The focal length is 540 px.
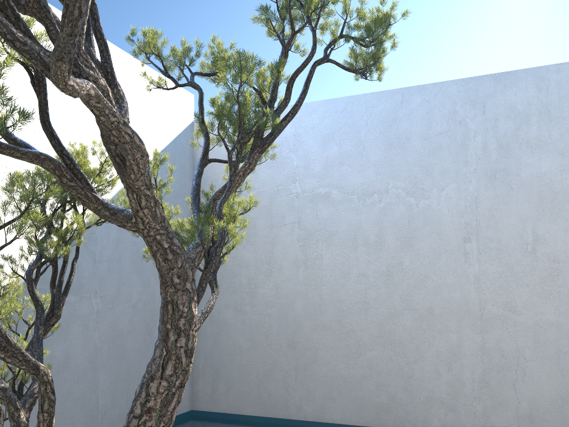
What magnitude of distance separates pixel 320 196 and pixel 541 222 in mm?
1731

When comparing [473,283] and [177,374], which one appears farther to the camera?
[473,283]

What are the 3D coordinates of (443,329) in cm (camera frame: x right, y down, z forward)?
(123, 90, 414)

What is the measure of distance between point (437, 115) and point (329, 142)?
90 centimetres

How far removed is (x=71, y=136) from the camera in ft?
12.3

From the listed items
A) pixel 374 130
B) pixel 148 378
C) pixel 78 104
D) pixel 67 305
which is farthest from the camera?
pixel 374 130

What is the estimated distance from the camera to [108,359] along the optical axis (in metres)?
3.91

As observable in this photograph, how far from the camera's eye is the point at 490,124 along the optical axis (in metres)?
4.23

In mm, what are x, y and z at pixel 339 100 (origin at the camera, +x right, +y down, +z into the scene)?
(467, -961, 4736)

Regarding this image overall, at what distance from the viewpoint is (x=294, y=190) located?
188 inches

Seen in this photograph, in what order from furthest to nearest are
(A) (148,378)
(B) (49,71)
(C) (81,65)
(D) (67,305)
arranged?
1. (D) (67,305)
2. (A) (148,378)
3. (C) (81,65)
4. (B) (49,71)

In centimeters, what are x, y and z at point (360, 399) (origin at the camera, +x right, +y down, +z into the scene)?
(62, 151, 430)

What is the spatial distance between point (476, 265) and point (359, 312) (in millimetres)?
985

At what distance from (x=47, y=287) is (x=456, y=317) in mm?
2958

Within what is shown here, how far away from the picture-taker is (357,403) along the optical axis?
430 cm

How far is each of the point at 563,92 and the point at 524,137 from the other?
406 millimetres

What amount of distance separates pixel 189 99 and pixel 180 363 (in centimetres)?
393

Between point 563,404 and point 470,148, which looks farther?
point 470,148

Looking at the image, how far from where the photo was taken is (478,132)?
4.25m

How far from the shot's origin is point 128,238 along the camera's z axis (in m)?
4.23

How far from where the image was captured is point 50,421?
1.74 meters

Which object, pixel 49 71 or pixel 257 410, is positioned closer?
pixel 49 71

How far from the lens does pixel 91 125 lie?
3952 millimetres
